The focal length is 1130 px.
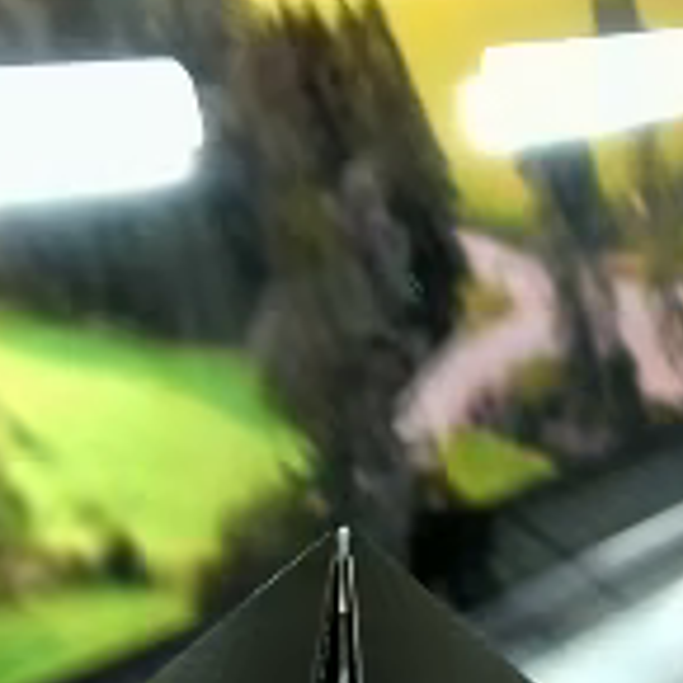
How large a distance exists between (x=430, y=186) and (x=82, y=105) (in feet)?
0.49

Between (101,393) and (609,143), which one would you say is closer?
(101,393)

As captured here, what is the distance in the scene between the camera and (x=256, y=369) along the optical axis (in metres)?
0.41

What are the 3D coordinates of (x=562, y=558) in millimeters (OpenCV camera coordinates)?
(95, 93, 484)

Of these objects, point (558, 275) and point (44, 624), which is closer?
point (44, 624)

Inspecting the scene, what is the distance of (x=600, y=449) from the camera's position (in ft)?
1.65

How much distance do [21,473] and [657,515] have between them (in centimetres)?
30.1

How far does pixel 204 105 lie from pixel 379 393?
0.12m

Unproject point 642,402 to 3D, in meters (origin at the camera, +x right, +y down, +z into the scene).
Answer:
(0.140, 0.028, 0.524)

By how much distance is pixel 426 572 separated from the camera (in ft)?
1.44

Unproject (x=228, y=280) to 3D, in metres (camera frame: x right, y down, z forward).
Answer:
(-0.040, -0.022, 0.402)

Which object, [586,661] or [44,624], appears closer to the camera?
[44,624]

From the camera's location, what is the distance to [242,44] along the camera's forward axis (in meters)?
0.41

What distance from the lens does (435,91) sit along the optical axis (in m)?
0.47

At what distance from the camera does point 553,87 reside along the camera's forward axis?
1.664 ft

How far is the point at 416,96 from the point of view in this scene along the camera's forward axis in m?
0.46

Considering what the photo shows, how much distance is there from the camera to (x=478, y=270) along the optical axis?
0.47 m

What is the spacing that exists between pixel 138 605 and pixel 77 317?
0.317 ft

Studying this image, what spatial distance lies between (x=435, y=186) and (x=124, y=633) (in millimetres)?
216

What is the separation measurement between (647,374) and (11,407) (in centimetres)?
30.2

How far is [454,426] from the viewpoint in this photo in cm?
45.7
